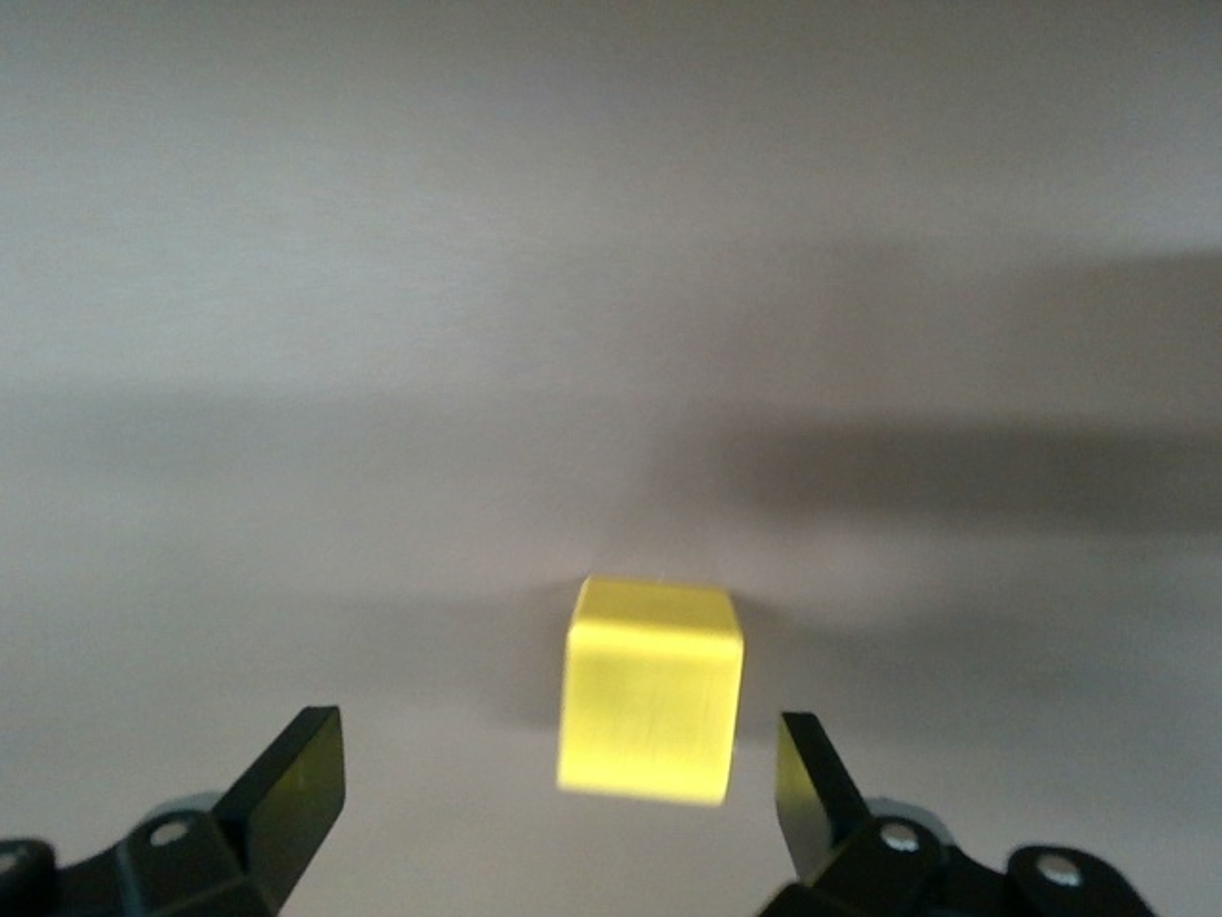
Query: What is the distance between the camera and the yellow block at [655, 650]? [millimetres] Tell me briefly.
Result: The depth of the yellow block at [655, 650] is 207 mm.
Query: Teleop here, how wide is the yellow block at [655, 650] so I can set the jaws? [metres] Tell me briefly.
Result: A gripper closing on the yellow block at [655, 650] needs an opening of about 0.049 m.
